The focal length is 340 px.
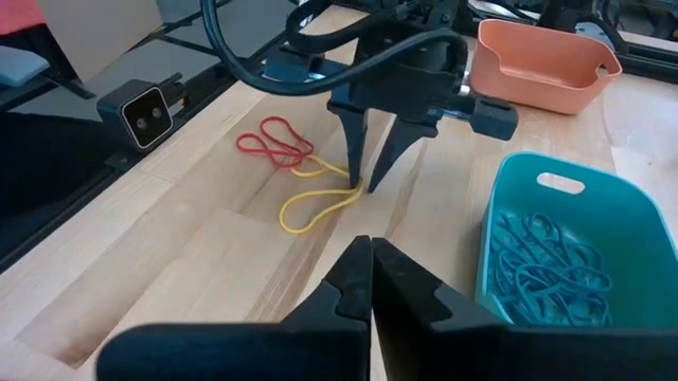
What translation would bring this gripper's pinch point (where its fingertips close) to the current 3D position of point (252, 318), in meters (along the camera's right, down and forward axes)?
(-0.066, 0.061, 0.109)

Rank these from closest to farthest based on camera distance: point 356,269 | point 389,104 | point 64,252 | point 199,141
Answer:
point 356,269 → point 389,104 → point 64,252 → point 199,141

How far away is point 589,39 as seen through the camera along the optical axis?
0.423 m

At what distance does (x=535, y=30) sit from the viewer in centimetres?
43.2

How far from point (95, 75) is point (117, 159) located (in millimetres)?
2068

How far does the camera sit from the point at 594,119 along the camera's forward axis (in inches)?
16.17

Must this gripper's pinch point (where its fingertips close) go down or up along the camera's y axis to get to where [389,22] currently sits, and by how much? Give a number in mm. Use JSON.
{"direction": "up", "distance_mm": 125}

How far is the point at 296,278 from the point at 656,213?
0.244 m

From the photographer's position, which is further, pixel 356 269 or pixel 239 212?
pixel 239 212

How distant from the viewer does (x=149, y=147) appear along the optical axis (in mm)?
305

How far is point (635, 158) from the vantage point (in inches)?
14.35

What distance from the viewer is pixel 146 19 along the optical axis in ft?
7.251

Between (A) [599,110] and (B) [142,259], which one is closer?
(B) [142,259]

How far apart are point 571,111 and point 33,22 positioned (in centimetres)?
213.5

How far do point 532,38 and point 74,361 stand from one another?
21.78 inches

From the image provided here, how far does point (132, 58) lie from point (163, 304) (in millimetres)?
2285

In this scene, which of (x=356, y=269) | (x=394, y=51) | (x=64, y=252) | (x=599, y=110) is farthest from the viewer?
(x=599, y=110)

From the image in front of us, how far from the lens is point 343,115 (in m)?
0.256

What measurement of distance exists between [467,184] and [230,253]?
0.214 m

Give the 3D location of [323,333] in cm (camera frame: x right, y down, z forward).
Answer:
(-0.2, 1.4, 3.5)

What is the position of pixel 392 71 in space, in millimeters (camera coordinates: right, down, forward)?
(30, -69, 194)

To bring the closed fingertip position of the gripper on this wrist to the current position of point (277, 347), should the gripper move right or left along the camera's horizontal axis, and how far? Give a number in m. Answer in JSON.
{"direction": "left", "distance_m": 0.017}

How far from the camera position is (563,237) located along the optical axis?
27.0 cm

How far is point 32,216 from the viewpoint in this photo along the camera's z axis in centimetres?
25.5

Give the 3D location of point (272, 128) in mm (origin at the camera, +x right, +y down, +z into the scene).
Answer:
(-67, -66, 348)

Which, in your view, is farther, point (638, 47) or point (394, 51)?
point (638, 47)

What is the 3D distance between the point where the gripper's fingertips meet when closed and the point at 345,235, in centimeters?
15.9
